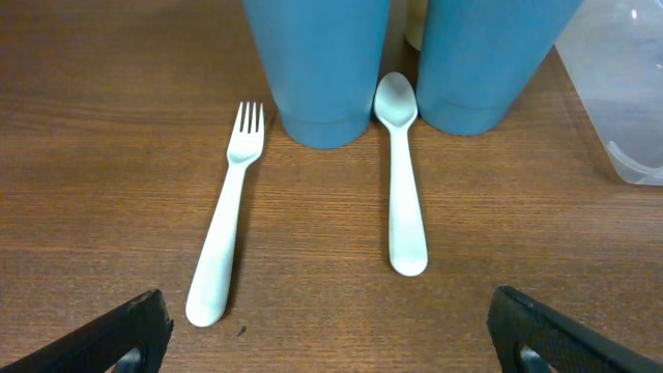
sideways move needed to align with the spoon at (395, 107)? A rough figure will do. I'd say 5 cm to the right.
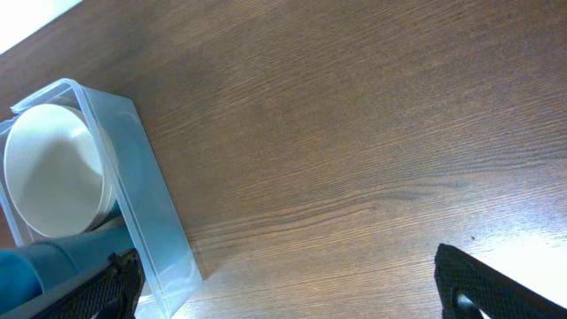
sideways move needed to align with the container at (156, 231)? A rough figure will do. I'd say 16 cm to the left.
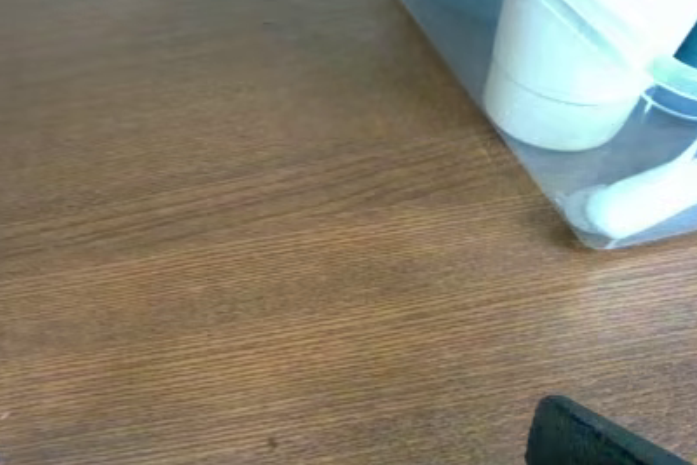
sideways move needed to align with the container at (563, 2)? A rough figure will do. I'd say 11 cm to the right.
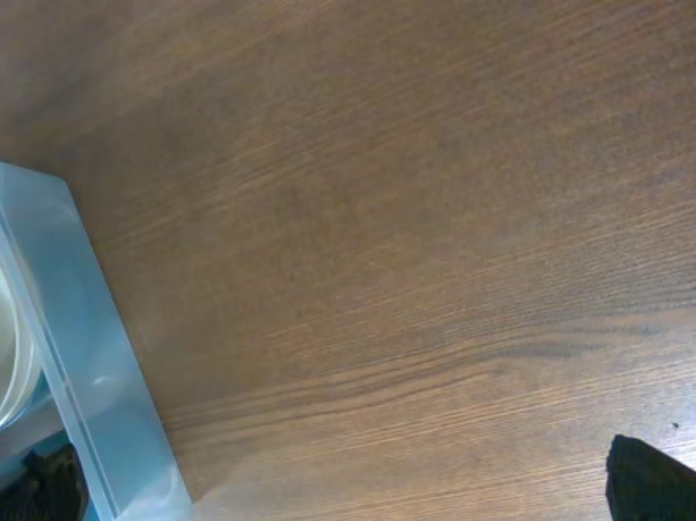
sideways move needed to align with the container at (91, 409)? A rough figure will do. I'd say 16 cm to the left.
